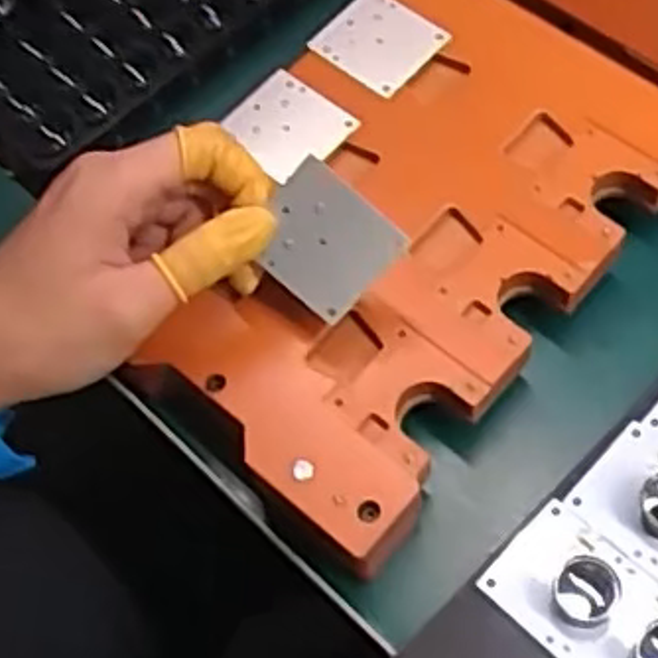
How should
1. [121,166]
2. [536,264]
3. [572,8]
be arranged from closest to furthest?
[121,166] → [536,264] → [572,8]

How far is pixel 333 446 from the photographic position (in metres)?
0.404

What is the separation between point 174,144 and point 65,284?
0.200 feet

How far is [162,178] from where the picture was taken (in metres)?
0.385

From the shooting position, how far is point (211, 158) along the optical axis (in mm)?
393

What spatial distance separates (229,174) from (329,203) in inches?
1.47

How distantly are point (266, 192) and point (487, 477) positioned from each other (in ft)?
0.456

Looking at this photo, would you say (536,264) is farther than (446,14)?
No

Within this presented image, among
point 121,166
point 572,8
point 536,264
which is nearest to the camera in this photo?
point 121,166

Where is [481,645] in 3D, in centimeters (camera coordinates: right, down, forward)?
(5.4, 11.2, 39.8)

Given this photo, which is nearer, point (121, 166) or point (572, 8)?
point (121, 166)

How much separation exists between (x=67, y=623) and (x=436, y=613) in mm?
301

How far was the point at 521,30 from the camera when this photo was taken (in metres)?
0.477

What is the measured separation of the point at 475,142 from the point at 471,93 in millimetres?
28

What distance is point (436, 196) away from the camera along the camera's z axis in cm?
44.8

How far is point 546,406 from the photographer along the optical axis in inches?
17.38

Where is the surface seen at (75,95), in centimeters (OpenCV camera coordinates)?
(-11.3, -10.4, 49.7)

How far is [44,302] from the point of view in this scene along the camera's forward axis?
383 millimetres

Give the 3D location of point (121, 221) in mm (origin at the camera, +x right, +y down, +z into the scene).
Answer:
(-71, -37, 385)

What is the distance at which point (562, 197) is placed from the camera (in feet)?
1.449

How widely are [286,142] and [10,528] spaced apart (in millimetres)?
342

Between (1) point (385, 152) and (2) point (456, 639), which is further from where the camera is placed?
(1) point (385, 152)

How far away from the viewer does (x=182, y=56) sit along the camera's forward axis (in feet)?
1.655
